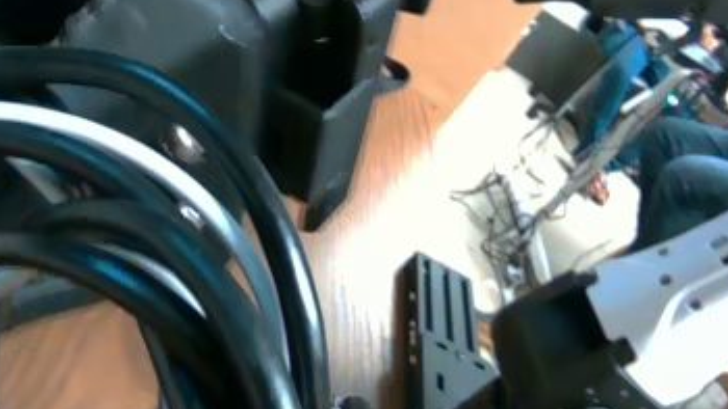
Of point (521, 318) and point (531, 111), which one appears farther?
point (531, 111)

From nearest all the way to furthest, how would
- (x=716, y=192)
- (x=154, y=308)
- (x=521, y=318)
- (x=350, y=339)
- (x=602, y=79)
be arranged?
1. (x=154, y=308)
2. (x=521, y=318)
3. (x=350, y=339)
4. (x=716, y=192)
5. (x=602, y=79)

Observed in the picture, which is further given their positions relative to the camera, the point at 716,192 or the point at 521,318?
the point at 716,192

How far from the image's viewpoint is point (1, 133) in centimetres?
8.7

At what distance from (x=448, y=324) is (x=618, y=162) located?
2346 millimetres

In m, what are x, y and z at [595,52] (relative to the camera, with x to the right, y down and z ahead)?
(1.134, -0.753, 3.471)

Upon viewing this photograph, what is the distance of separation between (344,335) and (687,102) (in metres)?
1.944

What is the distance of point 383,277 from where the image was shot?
58.7 cm

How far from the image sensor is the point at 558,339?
0.368 meters

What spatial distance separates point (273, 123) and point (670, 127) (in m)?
2.012

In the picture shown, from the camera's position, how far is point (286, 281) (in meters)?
0.085

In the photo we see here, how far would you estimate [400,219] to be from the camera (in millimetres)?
668

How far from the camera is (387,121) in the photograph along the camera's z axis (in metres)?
0.805

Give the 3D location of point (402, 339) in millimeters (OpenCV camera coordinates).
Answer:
(29, 107, 541)

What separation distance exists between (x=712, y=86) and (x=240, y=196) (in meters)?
2.278

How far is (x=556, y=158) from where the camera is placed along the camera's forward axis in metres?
3.337

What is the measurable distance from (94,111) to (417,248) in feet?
1.836

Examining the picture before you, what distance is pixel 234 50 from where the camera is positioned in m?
0.111

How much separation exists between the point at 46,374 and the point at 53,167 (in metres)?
0.302

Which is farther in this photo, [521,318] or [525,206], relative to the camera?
[525,206]

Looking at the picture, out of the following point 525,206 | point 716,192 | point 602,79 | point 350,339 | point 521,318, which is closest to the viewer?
point 521,318

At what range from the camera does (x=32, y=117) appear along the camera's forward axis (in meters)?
0.089

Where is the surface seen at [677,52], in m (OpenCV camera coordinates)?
(0.970, -0.476, 2.216)
